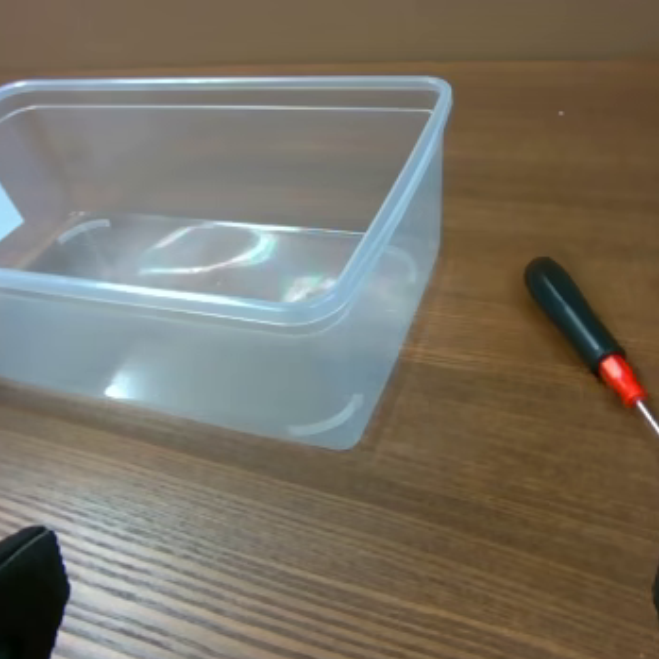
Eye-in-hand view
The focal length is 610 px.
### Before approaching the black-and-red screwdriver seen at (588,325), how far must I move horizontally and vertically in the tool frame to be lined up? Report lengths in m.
right 0.106 metres, then down 0.044 metres

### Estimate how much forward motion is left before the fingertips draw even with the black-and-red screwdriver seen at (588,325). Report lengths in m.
0.196 metres

